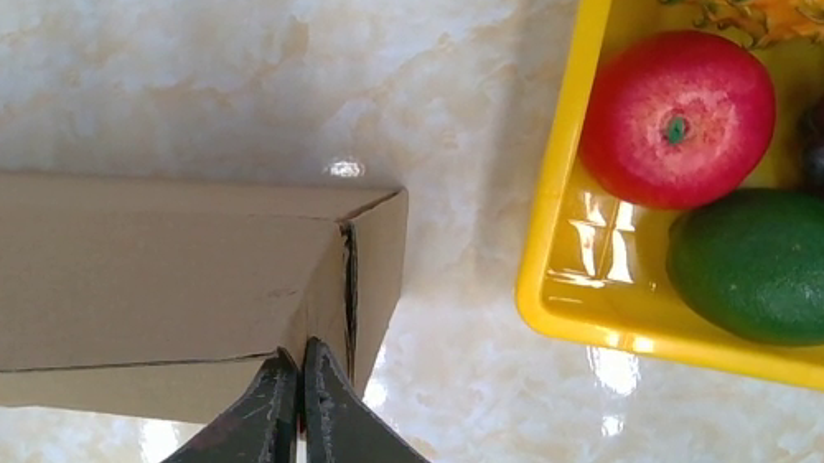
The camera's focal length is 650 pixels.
Operator: What's the grasp width for the red apple at [684, 106]?
Robot: 7.0 centimeters
Operator: Which one is closer up, the yellow tray or the box at [160, 327]?
Robot: the box
Operator: distance from camera to the red apple at [684, 106]?
Robot: 25.1 centimeters
